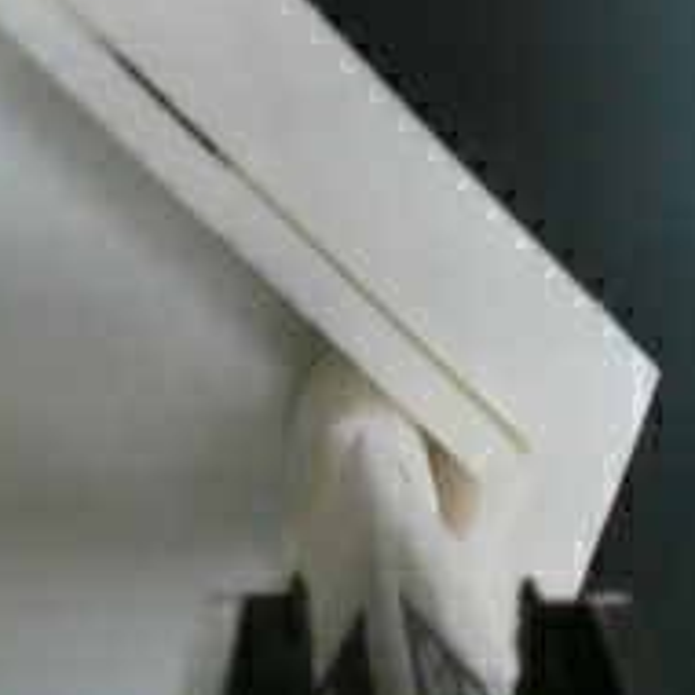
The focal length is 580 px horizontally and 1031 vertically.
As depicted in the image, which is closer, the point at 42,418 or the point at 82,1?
the point at 82,1

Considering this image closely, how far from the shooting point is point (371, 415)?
0.11 meters

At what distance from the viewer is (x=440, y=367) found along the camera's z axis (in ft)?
0.37

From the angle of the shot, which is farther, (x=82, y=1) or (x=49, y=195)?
(x=49, y=195)

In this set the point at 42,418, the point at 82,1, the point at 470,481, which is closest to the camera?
the point at 82,1

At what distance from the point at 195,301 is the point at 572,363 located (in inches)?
3.34

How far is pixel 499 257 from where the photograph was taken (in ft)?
0.36

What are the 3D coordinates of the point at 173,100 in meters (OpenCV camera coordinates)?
(-0.031, -0.025, 0.103)

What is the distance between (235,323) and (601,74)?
0.305 ft

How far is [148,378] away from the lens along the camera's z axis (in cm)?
14.1

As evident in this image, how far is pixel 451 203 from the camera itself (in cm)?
10.8

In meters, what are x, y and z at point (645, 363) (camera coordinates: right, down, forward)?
(0.062, 0.002, 0.117)

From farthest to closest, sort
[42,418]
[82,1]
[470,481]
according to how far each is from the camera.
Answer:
[42,418], [470,481], [82,1]

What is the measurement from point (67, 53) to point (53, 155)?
3.4cm

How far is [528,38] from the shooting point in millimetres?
131

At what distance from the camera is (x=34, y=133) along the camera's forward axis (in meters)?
0.13

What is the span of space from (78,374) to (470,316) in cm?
9.2

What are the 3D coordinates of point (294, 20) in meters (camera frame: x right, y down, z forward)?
(-0.009, -0.032, 0.101)

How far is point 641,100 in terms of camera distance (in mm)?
135

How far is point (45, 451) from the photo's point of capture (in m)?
0.14

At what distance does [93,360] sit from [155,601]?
0.126 ft

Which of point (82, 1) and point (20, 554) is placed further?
point (20, 554)

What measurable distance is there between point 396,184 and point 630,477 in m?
0.09
